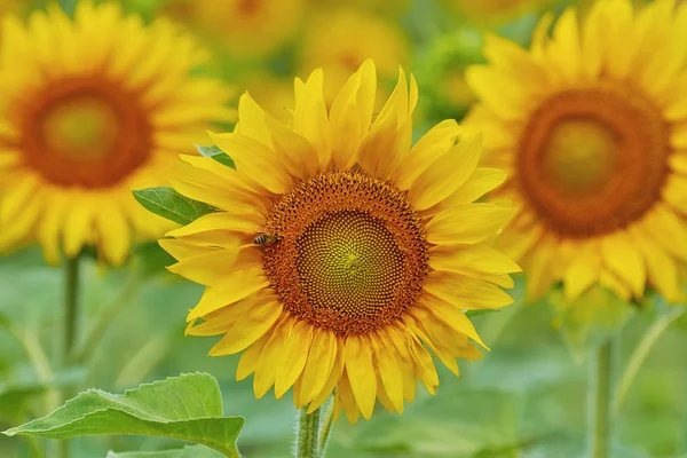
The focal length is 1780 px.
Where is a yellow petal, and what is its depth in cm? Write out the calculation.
Location: (347, 123)
Opposite edges: (341, 168), (368, 61)
Size in the image = sqrt((368 - 341)^2 + (168 - 61)^2) = 110 px
True size ≈ 5.9 cm
Depth = focal length * true size / size in the image = 1780 * 5.9 / 110 = 95.5 cm
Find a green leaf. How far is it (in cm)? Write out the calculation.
Location: (172, 204)
Opposite edges: (134, 194), (214, 211)
Size in the image = sqrt((214 - 134)^2 + (211 - 194)^2) = 82 px
True size ≈ 4.4 cm
Depth = focal length * true size / size in the image = 1780 * 4.4 / 82 = 95.5 cm
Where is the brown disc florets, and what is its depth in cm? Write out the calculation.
Location: (346, 252)
Opposite edges: (281, 198), (410, 306)
Size in the image = sqrt((410 - 281)^2 + (306 - 198)^2) = 168 px
True size ≈ 9.1 cm
Depth = focal length * true size / size in the image = 1780 * 9.1 / 168 = 96.4 cm
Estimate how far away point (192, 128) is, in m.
1.34
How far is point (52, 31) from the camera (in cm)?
131.9
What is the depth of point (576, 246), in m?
1.22
